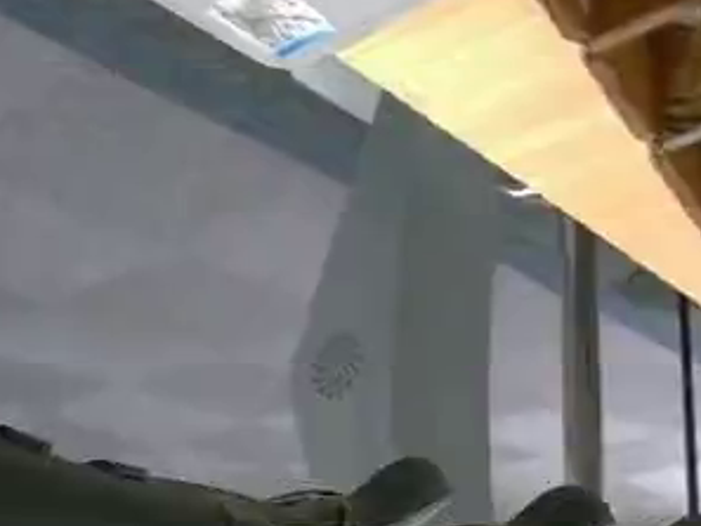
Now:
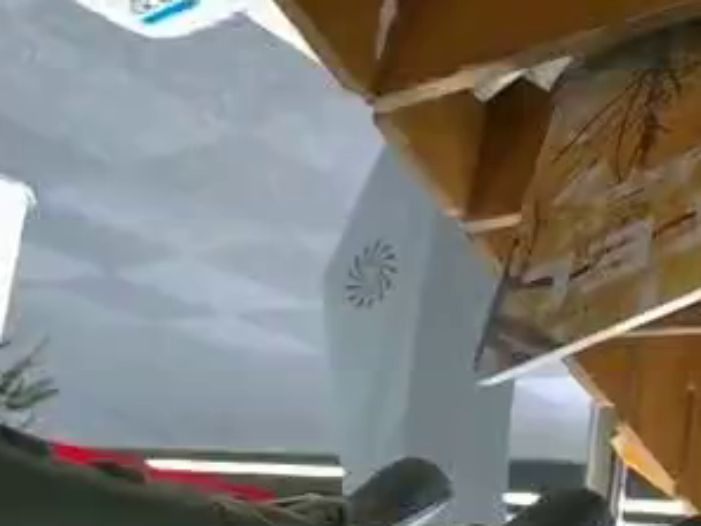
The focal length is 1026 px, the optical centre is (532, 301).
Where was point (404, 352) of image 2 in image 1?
[381, 436]
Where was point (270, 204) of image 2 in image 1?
[207, 321]
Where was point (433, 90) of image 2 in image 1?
[644, 25]
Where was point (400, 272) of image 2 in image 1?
[365, 359]
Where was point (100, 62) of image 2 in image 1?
[26, 198]
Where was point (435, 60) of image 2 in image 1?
[645, 0]
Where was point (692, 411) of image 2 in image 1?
out of view
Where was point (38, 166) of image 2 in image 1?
out of view
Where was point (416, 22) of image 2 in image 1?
out of view
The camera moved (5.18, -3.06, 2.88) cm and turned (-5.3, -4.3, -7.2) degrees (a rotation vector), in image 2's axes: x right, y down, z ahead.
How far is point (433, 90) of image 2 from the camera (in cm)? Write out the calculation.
Same point in image 1: (644, 25)
Lens distortion: small
Corrected for the turn = (644, 25) rotated by (5.3, 4.3, 7.2) degrees = (769, -62)
Disparity in x = 769 − 433 = 336 px
Pixels from centre = 769 − 532 = 237 px
Depth = (focal length × move right − pixels from centre × move ahead) ÷ disparity = (1026 × 5.18 − 237 × 2.88) ÷ 336 = (5314.68 − 682.56) ÷ 336 = 4632.12 ÷ 336 = 13.8 cm
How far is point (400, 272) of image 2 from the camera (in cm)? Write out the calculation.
Same point in image 1: (365, 359)
Lens distortion: small
Corrected for the turn = (365, 359) rotated by (5.3, 4.3, 7.2) degrees = (443, 248)
Disparity in x = 443 − 400 = 43 px
Pixels from centre = 443 − 532 = -89 px
Depth = (focal length × move right − pixels from centre × move ahead) ÷ disparity = (1026 × 5.18 − (-89) × 2.88) ÷ 43 = (5314.68 − (-256.32)) ÷ 43 = 5571 ÷ 43 = 129.6 cm
